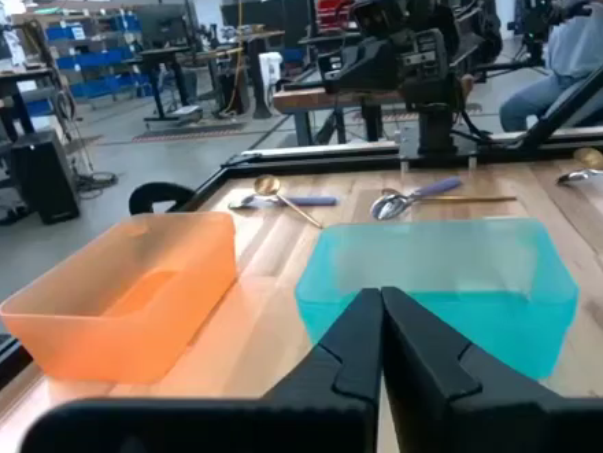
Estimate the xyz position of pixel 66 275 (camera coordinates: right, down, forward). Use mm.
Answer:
(-215, 45, 428)

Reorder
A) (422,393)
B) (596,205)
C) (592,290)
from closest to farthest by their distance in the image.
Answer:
(422,393) → (592,290) → (596,205)

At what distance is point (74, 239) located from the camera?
10.104ft

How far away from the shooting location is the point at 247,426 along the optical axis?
3.5 centimetres

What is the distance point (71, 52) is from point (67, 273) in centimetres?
554.5

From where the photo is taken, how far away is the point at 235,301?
43.9cm

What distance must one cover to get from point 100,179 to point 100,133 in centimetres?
180.1

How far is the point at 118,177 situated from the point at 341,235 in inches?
158.65

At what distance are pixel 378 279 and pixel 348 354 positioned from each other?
355 mm

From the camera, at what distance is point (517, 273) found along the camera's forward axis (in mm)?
384

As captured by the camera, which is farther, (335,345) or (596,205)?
(596,205)

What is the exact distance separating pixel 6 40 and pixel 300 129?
3921 mm

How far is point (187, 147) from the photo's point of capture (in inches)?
184.78

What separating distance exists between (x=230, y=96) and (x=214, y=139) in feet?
3.119

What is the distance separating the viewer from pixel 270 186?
0.688 metres

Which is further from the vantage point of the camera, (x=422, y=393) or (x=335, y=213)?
(x=335, y=213)

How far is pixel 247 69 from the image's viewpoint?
529.1 centimetres

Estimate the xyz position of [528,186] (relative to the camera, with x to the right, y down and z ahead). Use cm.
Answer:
(31.2, -5.6, 58.5)

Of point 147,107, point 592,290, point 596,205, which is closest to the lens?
point 592,290

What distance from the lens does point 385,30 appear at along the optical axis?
50.8 centimetres

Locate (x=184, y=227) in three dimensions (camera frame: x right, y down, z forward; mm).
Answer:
(-127, 1, 502)

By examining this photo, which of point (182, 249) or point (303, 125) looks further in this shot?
point (303, 125)

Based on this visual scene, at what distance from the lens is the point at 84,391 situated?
0.354 metres
